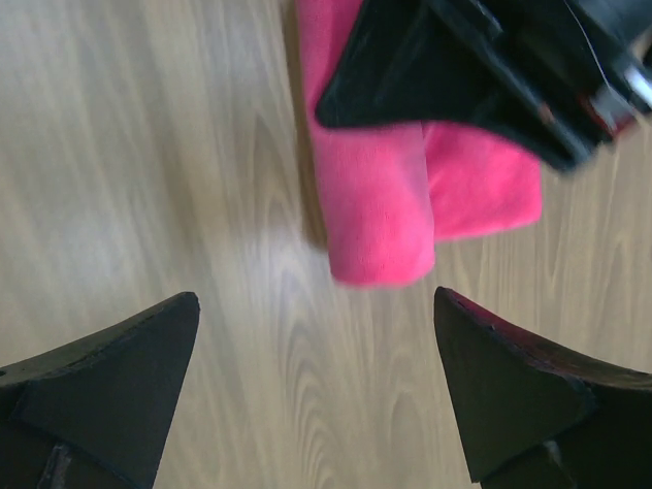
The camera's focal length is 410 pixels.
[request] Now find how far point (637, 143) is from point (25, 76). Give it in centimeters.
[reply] 39.7cm.
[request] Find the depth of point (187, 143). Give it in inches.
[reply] 8.4in.
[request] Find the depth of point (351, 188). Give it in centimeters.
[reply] 19.8cm.
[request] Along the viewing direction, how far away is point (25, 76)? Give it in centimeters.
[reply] 18.4cm.
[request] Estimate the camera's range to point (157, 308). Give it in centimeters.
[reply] 12.1cm.
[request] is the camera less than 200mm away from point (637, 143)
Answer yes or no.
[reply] No.
